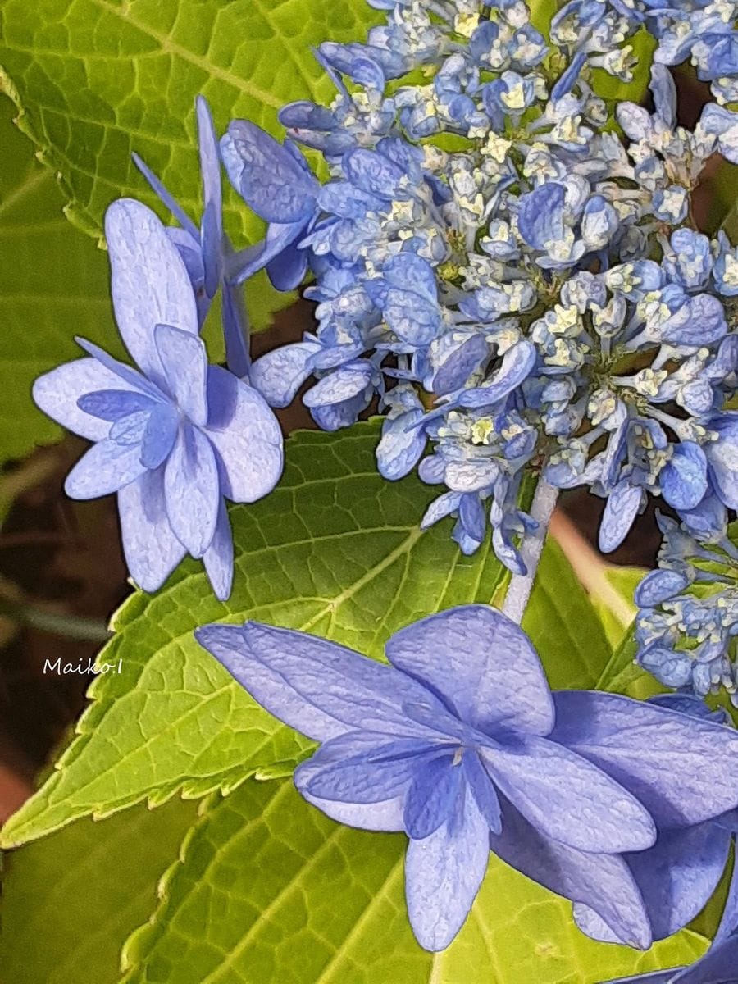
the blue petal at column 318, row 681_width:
1 cm
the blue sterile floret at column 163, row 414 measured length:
5 cm
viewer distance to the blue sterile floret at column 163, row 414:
21 cm
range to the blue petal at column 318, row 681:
20 cm
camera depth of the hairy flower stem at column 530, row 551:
21 cm
